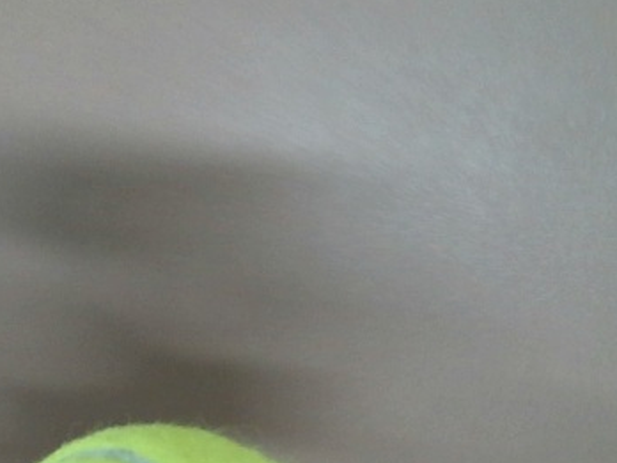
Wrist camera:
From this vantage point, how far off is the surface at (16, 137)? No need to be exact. It's 24 cm away.
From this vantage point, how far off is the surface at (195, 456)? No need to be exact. It's 11 cm away.
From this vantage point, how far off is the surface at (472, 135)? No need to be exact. It's 25 cm away.
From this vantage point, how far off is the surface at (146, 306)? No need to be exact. It's 25 cm away.
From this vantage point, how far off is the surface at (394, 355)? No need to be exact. It's 26 cm away.
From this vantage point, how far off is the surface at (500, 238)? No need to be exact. It's 26 cm away.
